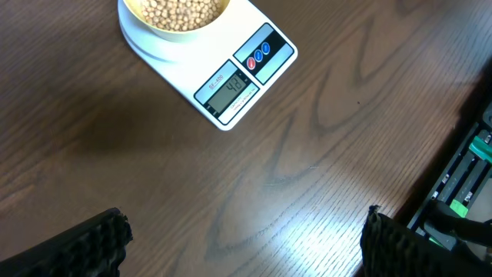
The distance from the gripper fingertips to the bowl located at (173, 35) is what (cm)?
23.5 cm.
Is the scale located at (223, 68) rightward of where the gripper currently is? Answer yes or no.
No.
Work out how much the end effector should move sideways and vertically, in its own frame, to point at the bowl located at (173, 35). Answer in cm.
7.9 cm to the left; 5.4 cm up.
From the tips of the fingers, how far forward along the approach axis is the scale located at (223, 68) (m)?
0.252 m.
